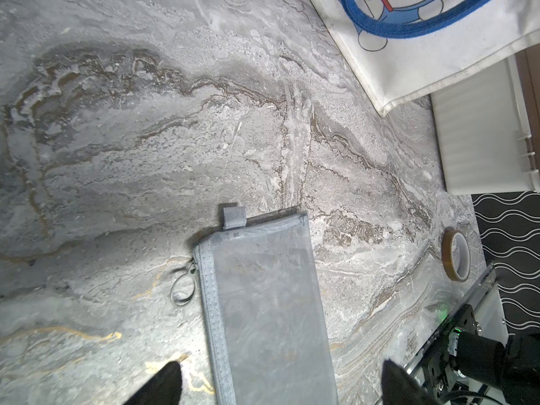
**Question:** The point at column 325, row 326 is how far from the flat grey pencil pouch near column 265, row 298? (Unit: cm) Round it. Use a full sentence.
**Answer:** The Euclidean distance from the flat grey pencil pouch near column 265, row 298 to the point at column 325, row 326 measures 10 cm.

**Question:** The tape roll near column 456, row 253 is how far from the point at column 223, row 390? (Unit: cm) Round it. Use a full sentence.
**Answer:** The Euclidean distance from the point at column 223, row 390 to the tape roll near column 456, row 253 measures 49 cm.

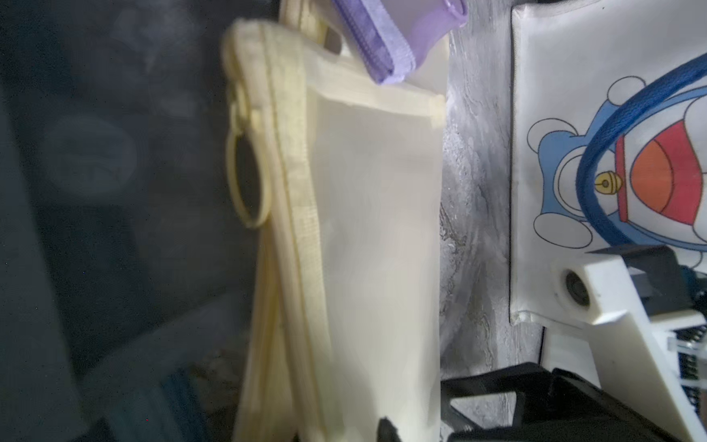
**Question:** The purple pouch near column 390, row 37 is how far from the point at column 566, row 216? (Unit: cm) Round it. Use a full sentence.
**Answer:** The Euclidean distance from the point at column 566, row 216 to the purple pouch near column 390, row 37 measures 25 cm.

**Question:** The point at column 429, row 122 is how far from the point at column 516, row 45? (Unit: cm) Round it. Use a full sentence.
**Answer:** The Euclidean distance from the point at column 516, row 45 to the point at column 429, row 122 measures 16 cm.

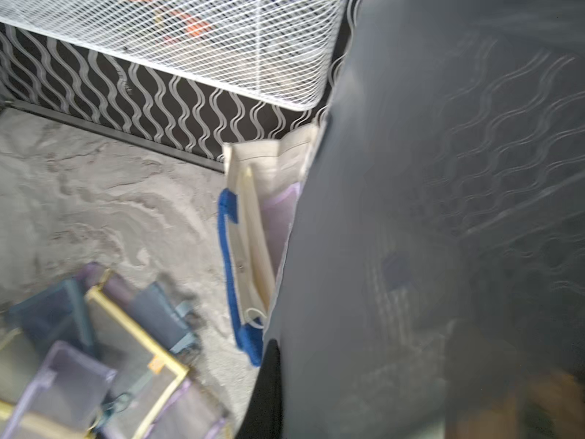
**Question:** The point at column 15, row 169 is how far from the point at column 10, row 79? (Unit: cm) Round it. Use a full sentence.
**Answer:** The Euclidean distance from the point at column 10, row 79 to the point at column 15, row 169 measures 23 cm.

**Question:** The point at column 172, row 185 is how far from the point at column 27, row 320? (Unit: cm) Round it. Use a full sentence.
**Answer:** The Euclidean distance from the point at column 27, row 320 to the point at column 172, row 185 measures 32 cm.

